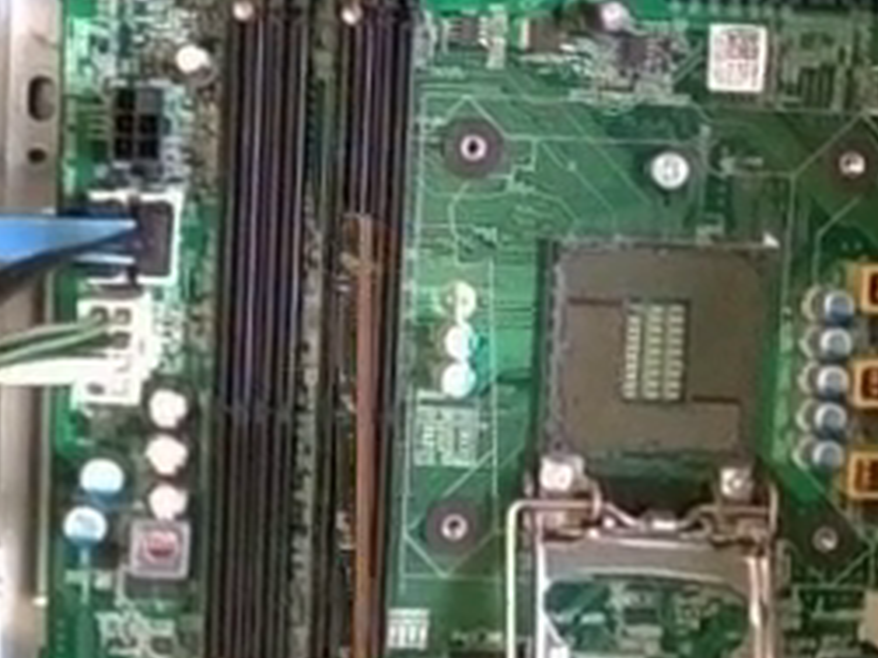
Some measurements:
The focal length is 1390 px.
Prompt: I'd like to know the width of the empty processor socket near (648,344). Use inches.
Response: 1.7 inches.

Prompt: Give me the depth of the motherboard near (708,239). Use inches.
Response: 10.7 inches.

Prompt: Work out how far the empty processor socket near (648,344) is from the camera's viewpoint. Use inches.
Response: 10.7 inches.

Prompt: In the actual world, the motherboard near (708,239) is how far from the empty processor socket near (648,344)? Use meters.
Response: 0.024 meters.

